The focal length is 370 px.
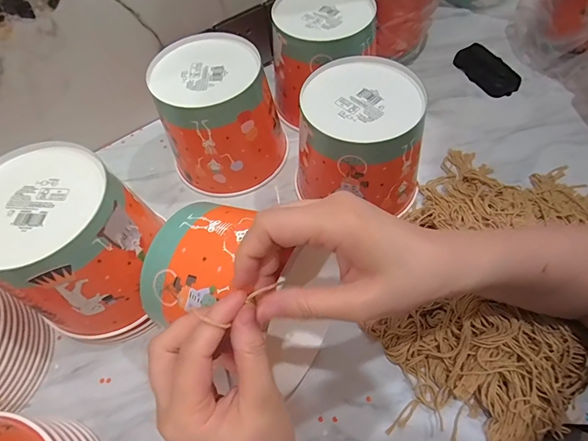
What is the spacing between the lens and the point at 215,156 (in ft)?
1.496

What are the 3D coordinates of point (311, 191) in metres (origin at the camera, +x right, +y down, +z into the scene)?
(0.022, -0.034, 0.448)

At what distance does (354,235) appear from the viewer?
0.204 meters

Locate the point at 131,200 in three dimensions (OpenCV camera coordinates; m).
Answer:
(-0.154, -0.018, 0.362)

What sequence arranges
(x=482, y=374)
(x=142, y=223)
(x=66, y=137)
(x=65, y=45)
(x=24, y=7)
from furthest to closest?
1. (x=66, y=137)
2. (x=65, y=45)
3. (x=24, y=7)
4. (x=142, y=223)
5. (x=482, y=374)

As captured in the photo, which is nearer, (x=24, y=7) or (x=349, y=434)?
(x=349, y=434)

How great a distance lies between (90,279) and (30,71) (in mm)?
289

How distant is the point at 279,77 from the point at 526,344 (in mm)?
439

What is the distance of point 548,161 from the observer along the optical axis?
0.497 meters

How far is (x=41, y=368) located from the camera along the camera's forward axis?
0.398m

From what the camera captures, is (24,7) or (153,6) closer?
(24,7)

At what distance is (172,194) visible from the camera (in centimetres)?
51.6

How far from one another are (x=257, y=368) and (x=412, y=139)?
27.2 centimetres

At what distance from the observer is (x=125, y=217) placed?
346mm

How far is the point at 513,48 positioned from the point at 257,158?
1.543ft

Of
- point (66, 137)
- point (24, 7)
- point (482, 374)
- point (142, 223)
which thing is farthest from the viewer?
point (66, 137)

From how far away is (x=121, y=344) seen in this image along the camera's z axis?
1.354 ft

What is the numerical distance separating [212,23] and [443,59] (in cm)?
36.9

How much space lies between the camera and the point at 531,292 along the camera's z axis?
0.915 feet

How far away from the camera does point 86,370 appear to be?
0.400 m

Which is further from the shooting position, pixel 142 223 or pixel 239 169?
pixel 239 169

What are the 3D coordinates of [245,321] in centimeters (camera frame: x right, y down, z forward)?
(-3.0, 6.3, 22.7)

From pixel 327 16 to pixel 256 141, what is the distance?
18.8cm
